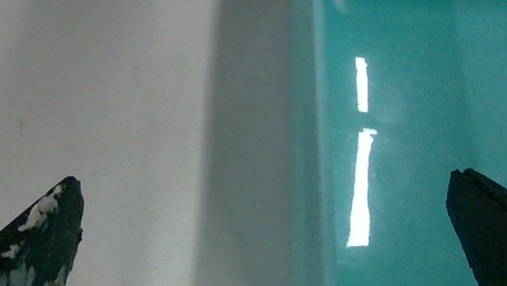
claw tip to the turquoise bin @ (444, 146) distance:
17 cm.
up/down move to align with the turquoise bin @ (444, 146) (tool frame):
7 cm down.
